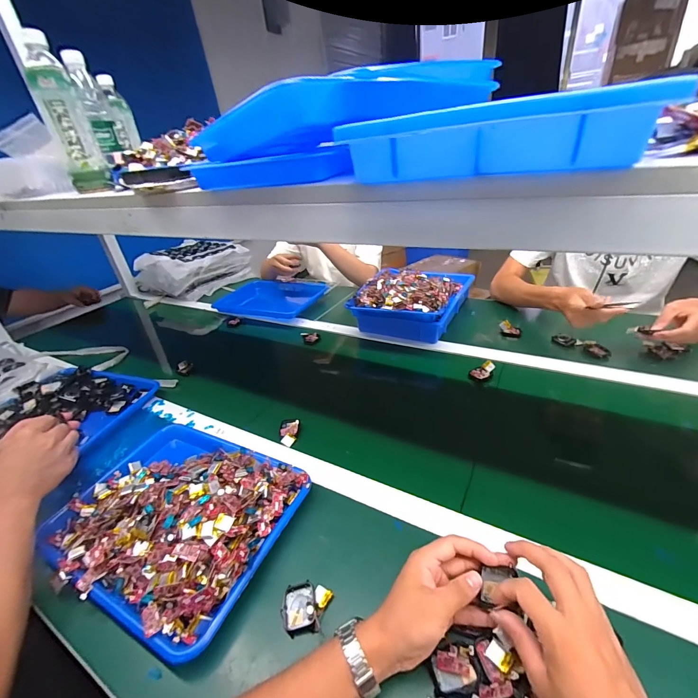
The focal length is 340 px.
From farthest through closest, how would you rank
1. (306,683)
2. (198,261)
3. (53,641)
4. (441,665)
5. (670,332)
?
(198,261), (670,332), (53,641), (441,665), (306,683)

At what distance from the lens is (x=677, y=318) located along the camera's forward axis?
2.170 feet

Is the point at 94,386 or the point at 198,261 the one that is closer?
the point at 94,386

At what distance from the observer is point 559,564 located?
0.304 meters

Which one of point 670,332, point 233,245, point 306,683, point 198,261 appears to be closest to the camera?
point 306,683

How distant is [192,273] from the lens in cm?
120.7

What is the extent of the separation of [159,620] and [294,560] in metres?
0.159

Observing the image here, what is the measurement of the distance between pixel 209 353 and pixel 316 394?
444 millimetres

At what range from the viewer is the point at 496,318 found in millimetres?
903

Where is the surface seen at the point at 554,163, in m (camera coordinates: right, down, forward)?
(0.136, -0.123, 0.229)

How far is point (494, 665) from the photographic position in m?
0.328

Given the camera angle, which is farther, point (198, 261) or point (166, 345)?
point (166, 345)

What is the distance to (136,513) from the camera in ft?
1.550

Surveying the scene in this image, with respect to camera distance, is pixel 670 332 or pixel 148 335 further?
pixel 148 335

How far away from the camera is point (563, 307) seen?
28.98 inches

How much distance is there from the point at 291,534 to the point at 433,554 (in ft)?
0.680

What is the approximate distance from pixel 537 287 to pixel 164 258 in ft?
3.754

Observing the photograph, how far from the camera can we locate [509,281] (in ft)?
3.021

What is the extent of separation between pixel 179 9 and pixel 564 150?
2074 millimetres

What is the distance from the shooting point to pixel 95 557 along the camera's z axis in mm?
425

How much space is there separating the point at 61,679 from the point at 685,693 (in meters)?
0.664

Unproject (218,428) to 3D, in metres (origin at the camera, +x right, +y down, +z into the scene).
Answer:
(-0.250, 0.152, 0.661)

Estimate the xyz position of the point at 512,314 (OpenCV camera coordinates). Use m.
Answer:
(0.435, -0.093, 0.915)
